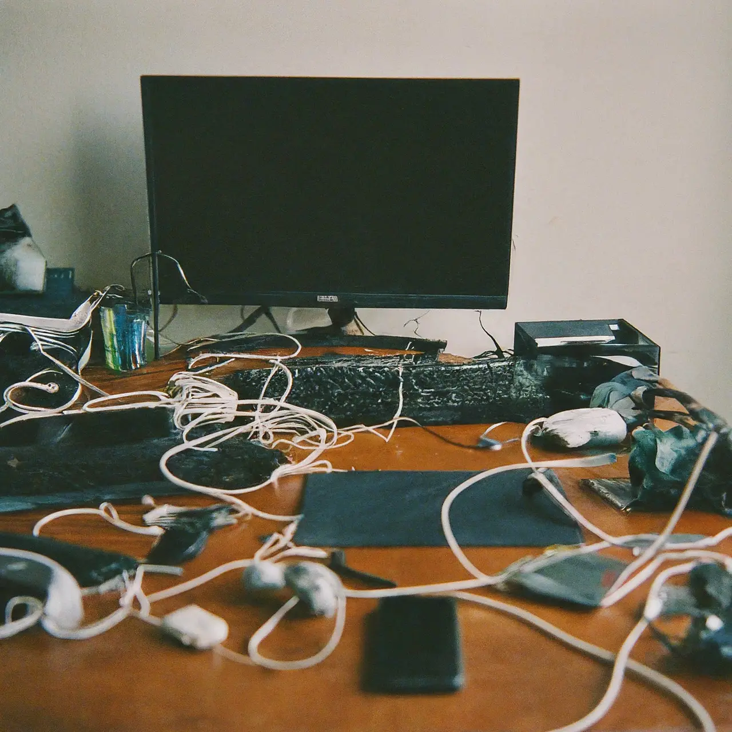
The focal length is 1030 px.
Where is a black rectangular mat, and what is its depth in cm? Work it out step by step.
Location: (422, 506)
Endpoints: (302, 506), (576, 523)
Size in pixels = sqrt((576 - 302)**2 + (523 - 506)**2) = 275 px
Physical size ~ 26.5 cm
Distance = focal length * physical size / size in pixels = 1030 * 26.5 / 275 = 99.3 cm
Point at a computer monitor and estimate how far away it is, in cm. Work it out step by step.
Location: (331, 190)
Endpoints: (149, 185), (512, 196)
Size in pixels = sqrt((512 - 149)**2 + (196 - 185)**2) = 363 px
Physical size ~ 49.3 cm
Distance = focal length * physical size / size in pixels = 1030 * 49.3 / 363 = 139.9 cm
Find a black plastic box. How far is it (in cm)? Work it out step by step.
Location: (580, 357)
Endpoints: (516, 355), (659, 350)
Size in pixels = sqrt((659 - 516)**2 + (355 - 350)**2) = 143 px
Physical size ~ 17.9 cm
Distance = focal length * physical size / size in pixels = 1030 * 17.9 / 143 = 128.9 cm
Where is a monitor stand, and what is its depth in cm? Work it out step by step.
Location: (348, 333)
Endpoints: (245, 320), (444, 347)
Size in pixels = sqrt((444 - 245)**2 + (347 - 320)**2) = 201 px
Physical size ~ 28.7 cm
Distance = focal length * physical size / size in pixels = 1030 * 28.7 / 201 = 147.1 cm
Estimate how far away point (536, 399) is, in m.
1.200
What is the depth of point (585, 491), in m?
1.033
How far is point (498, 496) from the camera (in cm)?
102.0
